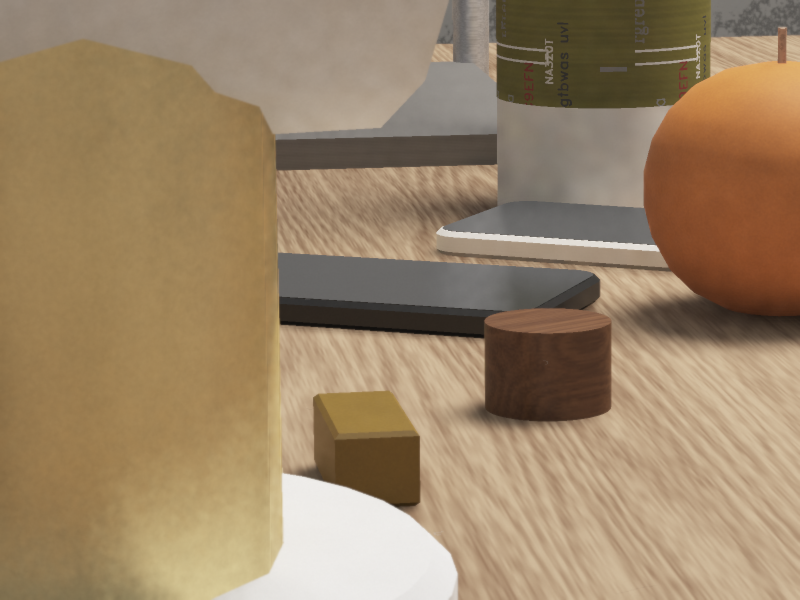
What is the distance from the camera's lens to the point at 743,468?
688 millimetres

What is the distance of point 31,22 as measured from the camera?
1.425 feet

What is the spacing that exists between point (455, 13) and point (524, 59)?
384mm

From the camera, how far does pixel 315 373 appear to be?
79.5 centimetres

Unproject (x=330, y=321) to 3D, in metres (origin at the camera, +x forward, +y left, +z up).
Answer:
(0.852, 0.020, -0.006)

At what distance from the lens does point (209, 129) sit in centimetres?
45.6

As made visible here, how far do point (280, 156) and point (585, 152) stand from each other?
17.4 cm

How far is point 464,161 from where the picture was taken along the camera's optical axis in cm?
116.6

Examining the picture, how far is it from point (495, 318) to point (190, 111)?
0.306m

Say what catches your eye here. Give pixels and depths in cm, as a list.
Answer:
- cylinder (547, 364): 73.4 cm

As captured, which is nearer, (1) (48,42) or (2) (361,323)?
(1) (48,42)

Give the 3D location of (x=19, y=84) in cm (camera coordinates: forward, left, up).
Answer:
(44.0, 5.7, 3.2)

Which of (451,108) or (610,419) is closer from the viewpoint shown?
(610,419)

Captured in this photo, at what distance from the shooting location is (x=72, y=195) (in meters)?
0.444

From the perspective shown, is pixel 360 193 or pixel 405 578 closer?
pixel 405 578

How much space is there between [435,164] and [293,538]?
66.9 centimetres

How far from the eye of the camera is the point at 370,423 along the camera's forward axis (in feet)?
2.171

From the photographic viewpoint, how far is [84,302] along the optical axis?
1.468 feet
